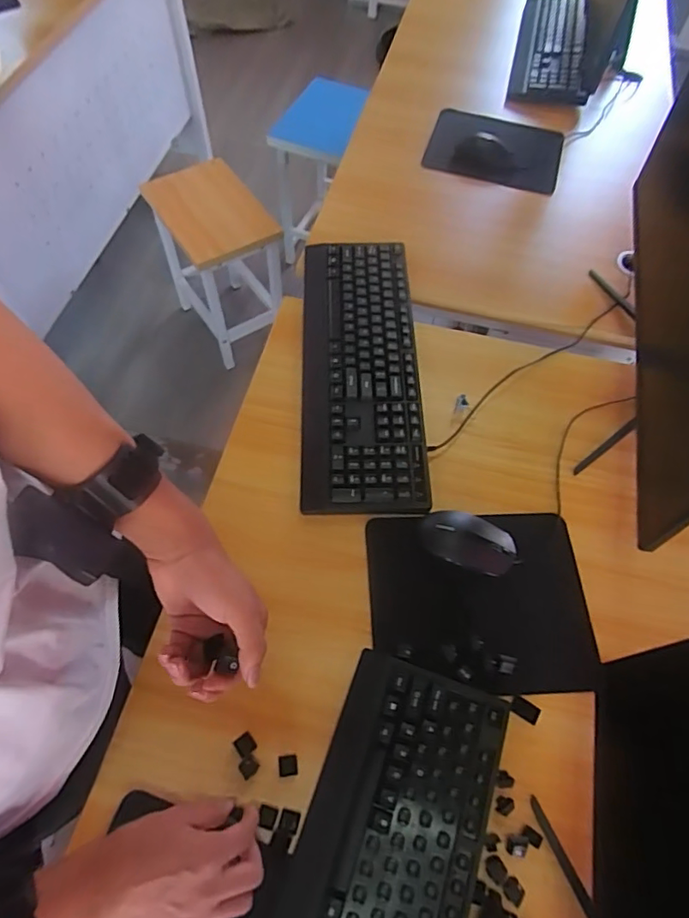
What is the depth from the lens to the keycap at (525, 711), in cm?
54.8
